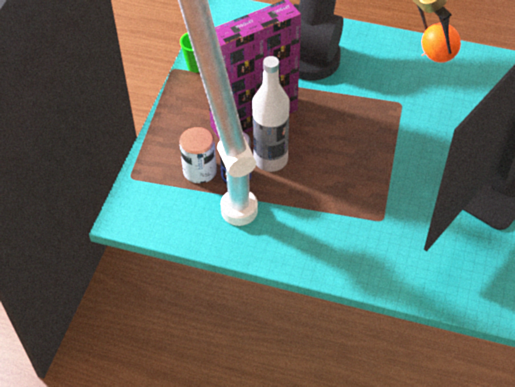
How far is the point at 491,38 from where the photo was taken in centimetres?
343.4

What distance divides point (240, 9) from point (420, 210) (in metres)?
0.753

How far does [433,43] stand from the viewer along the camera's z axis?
165.9cm

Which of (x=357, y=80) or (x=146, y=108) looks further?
(x=146, y=108)

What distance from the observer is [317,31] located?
2.012 meters

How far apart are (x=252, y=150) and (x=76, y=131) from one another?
0.659 metres

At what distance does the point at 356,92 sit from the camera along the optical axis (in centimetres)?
207.9

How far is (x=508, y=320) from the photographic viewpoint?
1.711 meters

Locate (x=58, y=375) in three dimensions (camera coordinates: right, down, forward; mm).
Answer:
(-592, 540, 2598)

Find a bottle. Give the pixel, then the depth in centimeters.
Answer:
[270, 120], 180.2 centimeters

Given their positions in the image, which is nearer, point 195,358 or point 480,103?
point 480,103

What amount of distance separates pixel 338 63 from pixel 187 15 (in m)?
0.791

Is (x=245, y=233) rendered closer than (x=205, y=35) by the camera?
No

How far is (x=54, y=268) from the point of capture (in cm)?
248.0

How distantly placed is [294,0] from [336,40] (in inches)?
61.81

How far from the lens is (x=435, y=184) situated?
1913 mm

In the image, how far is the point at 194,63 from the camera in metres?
2.093

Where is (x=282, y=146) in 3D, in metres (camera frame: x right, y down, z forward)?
(0.055, -0.102, 1.883)
